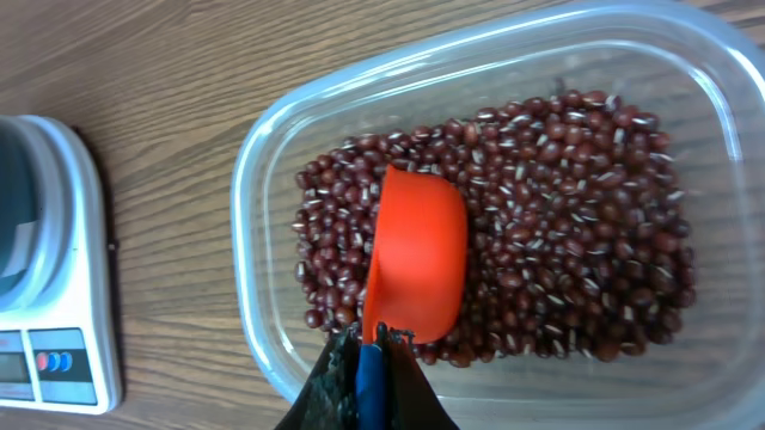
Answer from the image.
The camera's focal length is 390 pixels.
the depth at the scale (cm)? 27.3 centimeters.
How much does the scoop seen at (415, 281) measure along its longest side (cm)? 5.4 centimeters.
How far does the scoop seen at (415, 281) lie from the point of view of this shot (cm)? 12.3 centimeters.
